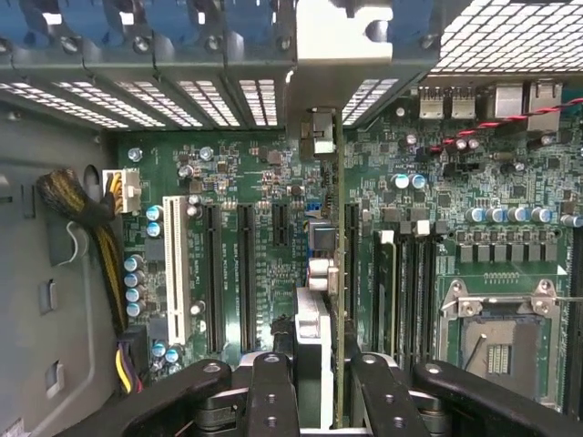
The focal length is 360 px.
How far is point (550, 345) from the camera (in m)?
0.224
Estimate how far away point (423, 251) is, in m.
0.217
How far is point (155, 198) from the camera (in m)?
0.214
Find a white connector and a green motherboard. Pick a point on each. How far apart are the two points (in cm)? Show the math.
White connector: at (130, 175), depth ≈ 19.7 cm
Green motherboard: at (458, 236), depth ≈ 21.7 cm
Offset in the image plane ≈ 19.4 cm
Depth offset = 21.7 - 19.7 = 2.0 cm
Straight-line distance = sqrt(offset in the image plane^2 + depth offset^2) = sqrt(19.4^2 + 2.0^2) = 19.5 cm
